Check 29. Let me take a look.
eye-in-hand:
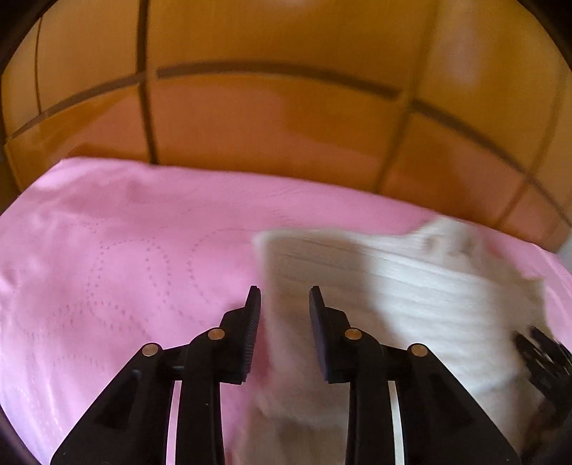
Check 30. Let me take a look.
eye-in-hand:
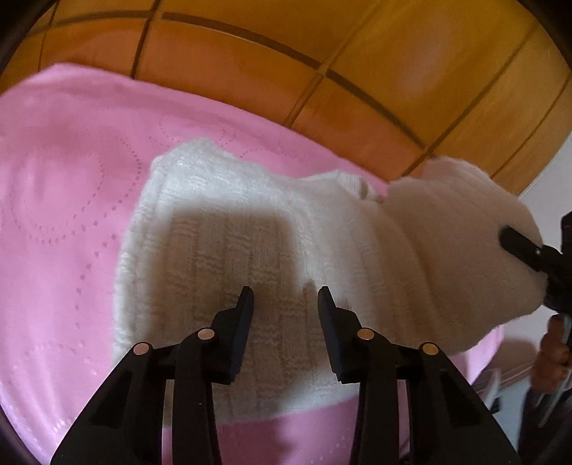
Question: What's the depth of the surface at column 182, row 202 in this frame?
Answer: About 15.1 cm.

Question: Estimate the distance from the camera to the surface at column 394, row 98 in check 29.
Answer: About 26.2 cm.

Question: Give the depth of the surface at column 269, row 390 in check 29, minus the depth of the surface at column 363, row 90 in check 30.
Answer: -26.8 cm.

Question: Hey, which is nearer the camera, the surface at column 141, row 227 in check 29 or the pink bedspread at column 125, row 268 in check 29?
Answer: The pink bedspread at column 125, row 268 in check 29.

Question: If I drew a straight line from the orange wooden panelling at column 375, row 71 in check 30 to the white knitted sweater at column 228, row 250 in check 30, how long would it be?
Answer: About 48.9 cm.

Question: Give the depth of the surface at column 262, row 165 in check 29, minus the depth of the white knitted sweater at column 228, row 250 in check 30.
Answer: 21.3 cm.

